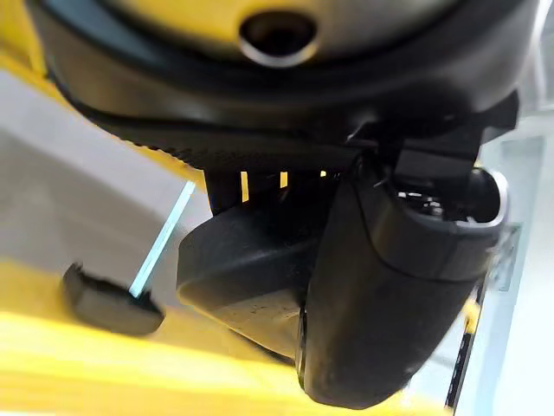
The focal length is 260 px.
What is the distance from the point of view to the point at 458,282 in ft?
0.225

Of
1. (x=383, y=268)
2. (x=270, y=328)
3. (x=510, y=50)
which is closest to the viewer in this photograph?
(x=510, y=50)

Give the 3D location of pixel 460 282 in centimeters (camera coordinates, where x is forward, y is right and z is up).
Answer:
(6.9, 4.6, -1.5)

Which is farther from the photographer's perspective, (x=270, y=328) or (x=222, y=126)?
(x=270, y=328)

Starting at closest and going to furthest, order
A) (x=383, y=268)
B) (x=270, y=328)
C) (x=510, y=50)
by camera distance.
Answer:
(x=510, y=50)
(x=383, y=268)
(x=270, y=328)

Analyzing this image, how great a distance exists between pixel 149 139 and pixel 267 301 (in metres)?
0.085

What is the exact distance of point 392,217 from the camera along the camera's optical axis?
0.206 ft

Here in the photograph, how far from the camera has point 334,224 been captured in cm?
8.4

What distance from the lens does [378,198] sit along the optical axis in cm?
6.6

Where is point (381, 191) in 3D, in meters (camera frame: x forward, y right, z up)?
(0.065, 0.024, 0.008)

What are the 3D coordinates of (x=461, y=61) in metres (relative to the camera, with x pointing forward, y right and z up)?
(0.050, 0.034, 0.032)

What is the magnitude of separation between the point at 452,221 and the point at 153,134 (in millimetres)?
76

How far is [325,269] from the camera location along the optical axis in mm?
94

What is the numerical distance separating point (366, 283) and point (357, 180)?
0.030m

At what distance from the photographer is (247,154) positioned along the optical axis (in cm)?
8.1

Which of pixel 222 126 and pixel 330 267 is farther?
pixel 330 267

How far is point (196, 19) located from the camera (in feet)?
0.166

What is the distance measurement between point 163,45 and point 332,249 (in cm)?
6.9

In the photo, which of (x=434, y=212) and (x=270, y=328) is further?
(x=270, y=328)

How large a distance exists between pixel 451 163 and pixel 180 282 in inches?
4.72

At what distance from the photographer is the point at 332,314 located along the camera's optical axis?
0.092 metres

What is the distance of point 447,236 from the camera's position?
6.1cm
